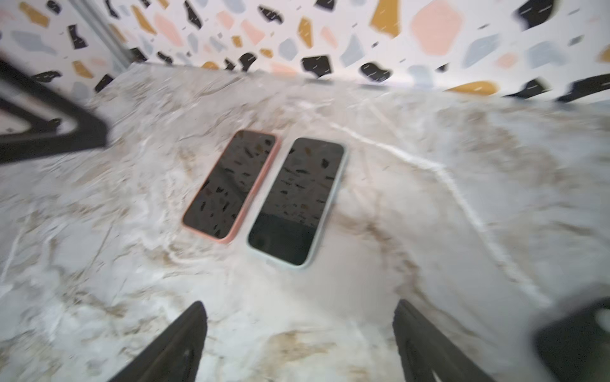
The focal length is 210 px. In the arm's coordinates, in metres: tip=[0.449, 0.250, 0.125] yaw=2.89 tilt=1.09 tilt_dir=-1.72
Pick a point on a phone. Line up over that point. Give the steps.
Phone: pixel (287, 228)
Spot straight below the gripper: (323, 329)
Gap right in the picture ≈ -0.031 m
Gap up in the picture ≈ 0.083 m
Picture right, in the arm's axes = (cos(yaw), sin(yaw)) = (cos(2.89), sin(2.89)) = (-0.969, 0.249)
Picture up, in the arm's axes = (-sin(yaw), cos(yaw)) = (-0.249, -0.969)
Move = gap right × picture right + gap up × picture up = -0.031 × (-0.969, 0.249) + 0.083 × (-0.249, -0.969) = (0.009, -0.088) m
Target = tip + move = (0.449, 0.250) + (0.009, -0.088) = (0.458, 0.162) m
Length of the move = √(0.009² + (-0.088)²) = 0.088 m
Lined up before moving (within 0.02 m)? 0.088 ≥ 0.02, so no
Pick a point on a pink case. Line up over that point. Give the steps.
Pink case: pixel (232, 234)
Spot straight below the gripper: (323, 329)
Gap right in the picture ≈ -0.093 m
Gap up in the picture ≈ 0.085 m
Picture right, in the arm's axes = (cos(yaw), sin(yaw)) = (cos(2.89), sin(2.89)) = (-0.969, 0.249)
Picture up, in the arm's axes = (-sin(yaw), cos(yaw)) = (-0.249, -0.969)
Move = gap right × picture right + gap up × picture up = -0.093 × (-0.969, 0.249) + 0.085 × (-0.249, -0.969) = (0.069, -0.106) m
Target = tip + move = (0.449, 0.250) + (0.069, -0.106) = (0.518, 0.144) m
Length of the move = √(0.069² + (-0.106)²) = 0.126 m
Lined up before moving (within 0.02 m)? 0.126 ≥ 0.02, so no
